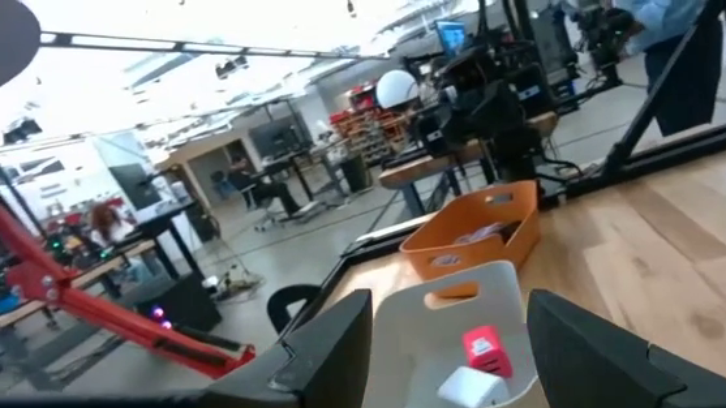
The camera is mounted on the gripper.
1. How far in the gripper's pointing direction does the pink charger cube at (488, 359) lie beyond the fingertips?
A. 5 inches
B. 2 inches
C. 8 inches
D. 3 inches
C. 8 inches
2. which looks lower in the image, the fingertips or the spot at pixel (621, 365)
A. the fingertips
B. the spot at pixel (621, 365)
B. the spot at pixel (621, 365)
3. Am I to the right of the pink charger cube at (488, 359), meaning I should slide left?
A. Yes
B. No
B. No
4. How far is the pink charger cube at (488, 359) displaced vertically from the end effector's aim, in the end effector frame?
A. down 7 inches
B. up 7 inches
A. down 7 inches
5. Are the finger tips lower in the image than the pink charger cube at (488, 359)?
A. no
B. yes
A. no
